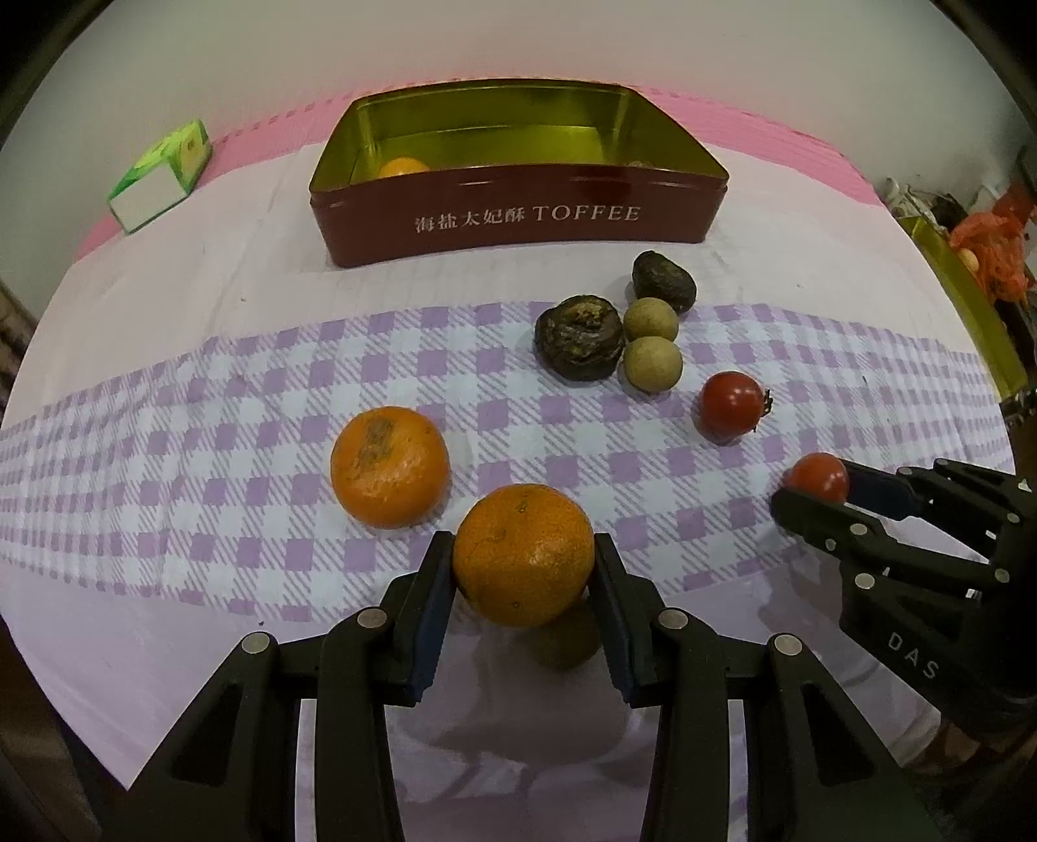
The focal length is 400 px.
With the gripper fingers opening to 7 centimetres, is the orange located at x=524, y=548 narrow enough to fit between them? yes
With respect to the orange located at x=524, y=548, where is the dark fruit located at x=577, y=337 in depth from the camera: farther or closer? farther
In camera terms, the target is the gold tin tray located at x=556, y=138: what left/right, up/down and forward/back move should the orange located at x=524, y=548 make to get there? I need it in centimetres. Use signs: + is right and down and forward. (2.9, -27.8, 16.5)
